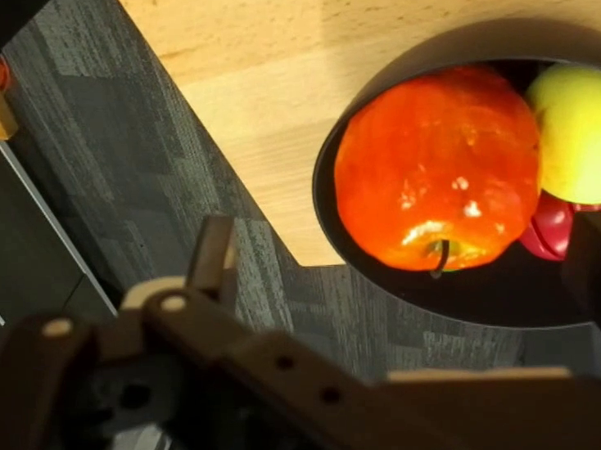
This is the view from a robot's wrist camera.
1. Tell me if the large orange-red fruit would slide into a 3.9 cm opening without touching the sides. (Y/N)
N
